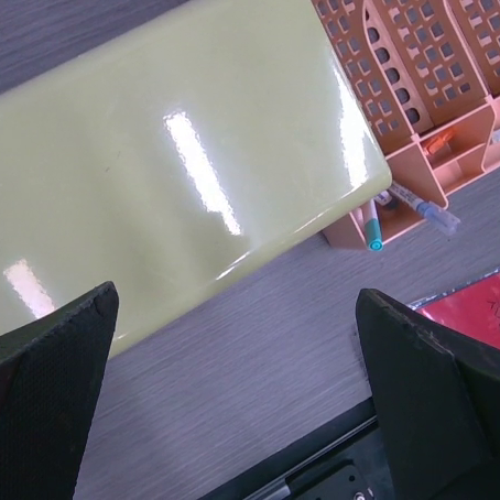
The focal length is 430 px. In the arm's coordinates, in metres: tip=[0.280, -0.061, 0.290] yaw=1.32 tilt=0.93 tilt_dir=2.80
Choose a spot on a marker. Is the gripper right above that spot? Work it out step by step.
Marker: pixel (430, 210)
Going straight down, the gripper lands at: (222, 279)
Gap right in the picture ≈ 0.174 m
Gap up in the picture ≈ 0.050 m
Picture right, in the arm's axes = (cos(yaw), sin(yaw)) = (cos(1.32), sin(1.32)) = (0.248, 0.969)
Picture up, in the arm's axes = (-sin(yaw), cos(yaw)) = (-0.969, 0.248)
Move = gap right × picture right + gap up × picture up = 0.174 × (0.248, 0.969) + 0.050 × (-0.969, 0.248) = (-0.005, 0.181) m
New position = tip + move = (0.280, -0.061) + (-0.005, 0.181) = (0.275, 0.120) m
Distance to move = √((-0.005)² + 0.181²) = 0.181 m
Lined up (within 0.02 m)? 0.181 ≥ 0.02, so no
